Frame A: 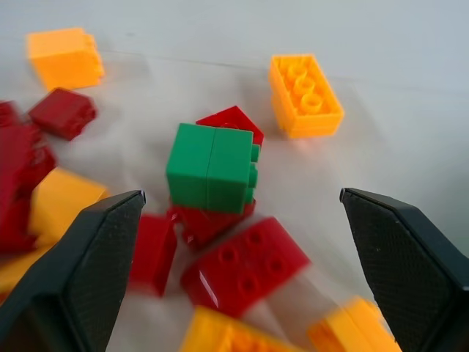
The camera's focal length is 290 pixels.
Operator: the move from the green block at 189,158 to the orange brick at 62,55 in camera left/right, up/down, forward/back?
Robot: left: 9 cm, up: 7 cm, forward: 5 cm
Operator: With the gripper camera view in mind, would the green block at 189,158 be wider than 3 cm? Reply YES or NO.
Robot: NO
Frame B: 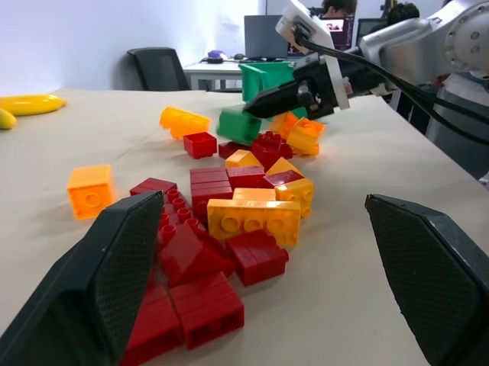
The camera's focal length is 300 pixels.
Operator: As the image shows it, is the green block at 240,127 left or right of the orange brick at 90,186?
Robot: right
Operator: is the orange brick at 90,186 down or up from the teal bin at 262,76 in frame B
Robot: down
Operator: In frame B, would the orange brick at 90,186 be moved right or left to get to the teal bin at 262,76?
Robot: right
